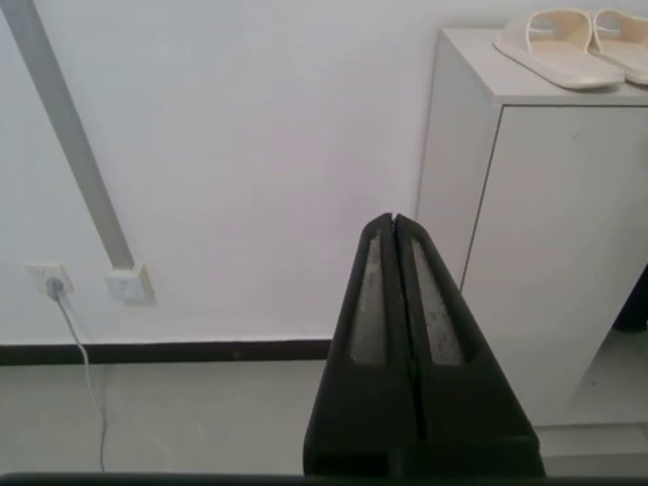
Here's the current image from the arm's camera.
- camera range to the spot at pixel (478, 168): 49.1 cm
- camera range to the spot at pixel (500, 20): 64.8 cm
- camera range to the spot at pixel (300, 35): 67.1 cm
- camera range to the spot at pixel (443, 57): 62.1 cm
